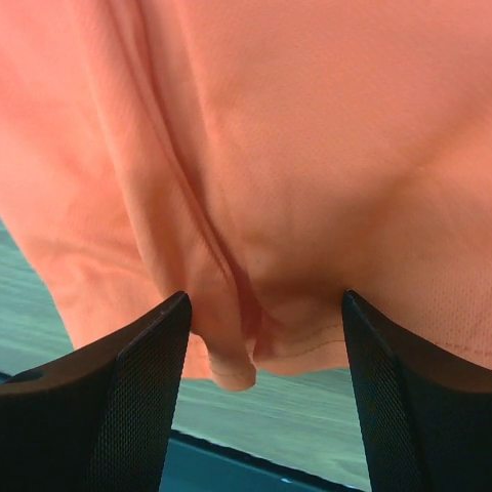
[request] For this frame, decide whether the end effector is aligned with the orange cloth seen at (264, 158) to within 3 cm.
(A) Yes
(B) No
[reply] (B) No
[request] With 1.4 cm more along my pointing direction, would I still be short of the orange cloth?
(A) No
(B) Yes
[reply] (B) Yes
